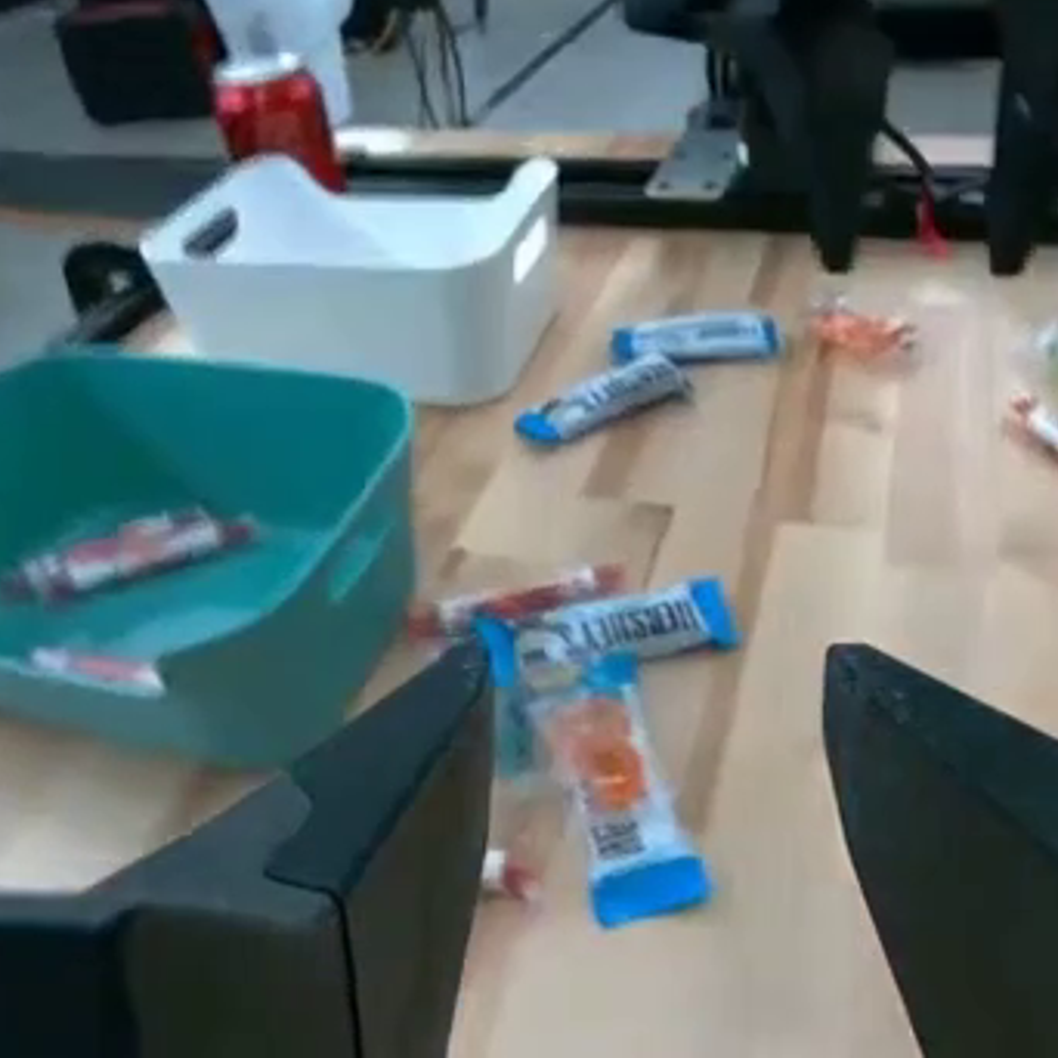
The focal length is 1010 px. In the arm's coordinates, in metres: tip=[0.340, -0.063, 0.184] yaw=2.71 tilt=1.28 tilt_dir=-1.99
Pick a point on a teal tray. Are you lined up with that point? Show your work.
Teal tray: at (91, 440)
Going straight down, the gripper lands: below the picture
Gap right in the picture ≈ -0.230 m
Gap up in the picture ≈ 0.292 m
Picture right, in the arm's axes = (cos(yaw), sin(yaw)) = (cos(2.71), sin(2.71)) = (-0.908, 0.418)
Picture up, in the arm's axes = (-sin(yaw), cos(yaw)) = (-0.418, -0.908)
Move = gap right · picture right + gap up · picture up = -0.230 · (-0.908, 0.418) + 0.292 · (-0.418, -0.908) = (0.087, -0.361) m
Target = tip + move = (0.340, -0.063) + (0.087, -0.361) = (0.427, -0.424) m
Length of the move = √(0.087² + (-0.361)²) = 0.371 m
Lined up (within 0.02 m)? 0.371 ≥ 0.02, so no
